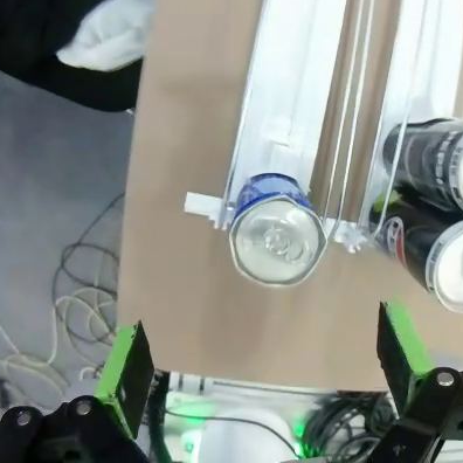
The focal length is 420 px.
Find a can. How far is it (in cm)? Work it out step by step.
Position in the image: (278, 235)
Opposite edges: (234, 220), (326, 241)
Size in pixels = √((326 − 234)² + (241 − 220)²) = 94 px
Actual size ≈ 5.1 cm
Depth = focal length × actual size ÷ size in pixels = 420 × 5.1 ÷ 94 = 22.8 cm
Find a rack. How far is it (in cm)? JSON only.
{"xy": [291, 71], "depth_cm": 34.2}
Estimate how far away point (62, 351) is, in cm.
137.3
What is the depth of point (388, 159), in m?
0.334
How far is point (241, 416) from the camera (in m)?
0.534
